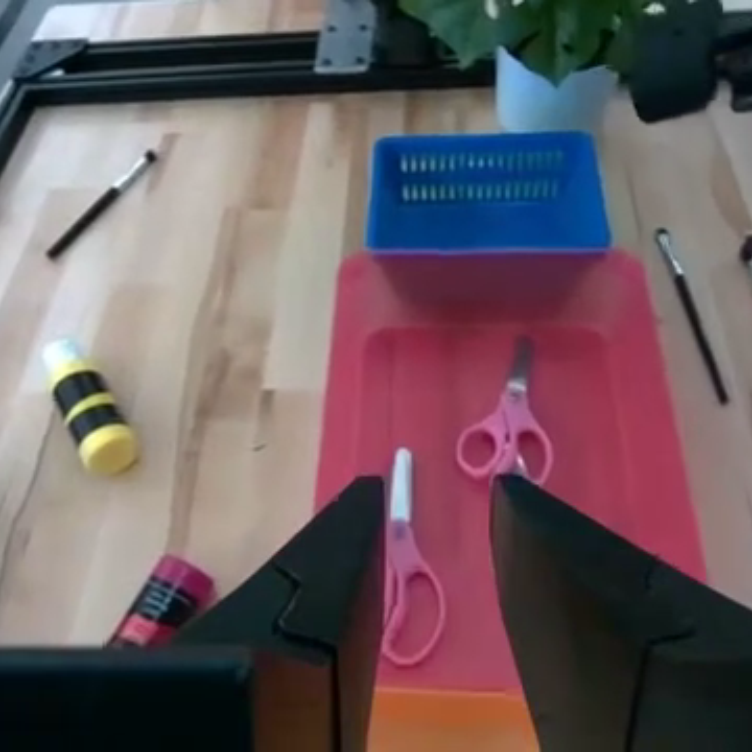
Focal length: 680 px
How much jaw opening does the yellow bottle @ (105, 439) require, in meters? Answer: 0.032 m
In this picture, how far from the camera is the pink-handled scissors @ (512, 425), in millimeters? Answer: 412 mm
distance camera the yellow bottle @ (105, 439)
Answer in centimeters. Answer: 40.8 cm
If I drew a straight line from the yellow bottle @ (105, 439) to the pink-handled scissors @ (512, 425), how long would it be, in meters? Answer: 0.247 m
